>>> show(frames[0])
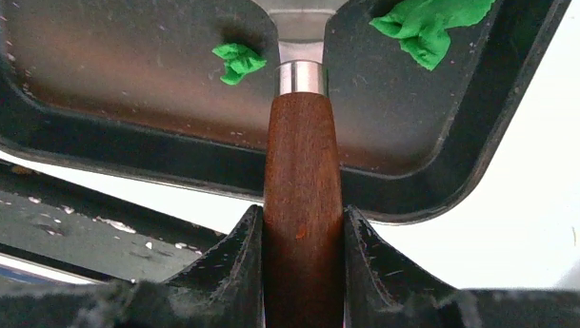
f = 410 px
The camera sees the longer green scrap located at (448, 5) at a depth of 6.3 inches.
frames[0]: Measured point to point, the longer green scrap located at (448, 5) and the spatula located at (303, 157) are 3.7 inches apart.
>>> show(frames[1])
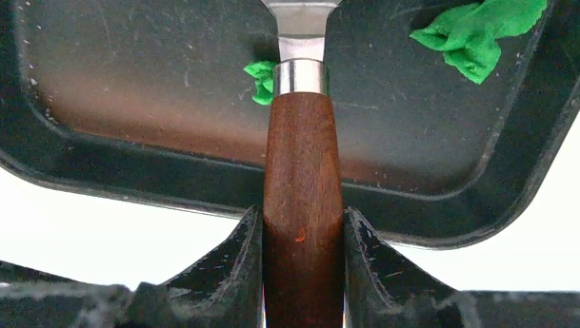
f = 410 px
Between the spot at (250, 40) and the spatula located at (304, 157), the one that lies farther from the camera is the spot at (250, 40).
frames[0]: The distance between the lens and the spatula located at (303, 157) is 4.9 inches.
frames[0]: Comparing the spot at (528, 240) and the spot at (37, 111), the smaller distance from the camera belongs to the spot at (37, 111).
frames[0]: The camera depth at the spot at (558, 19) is 6.1 inches.
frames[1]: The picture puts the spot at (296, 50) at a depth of 5.4 inches.
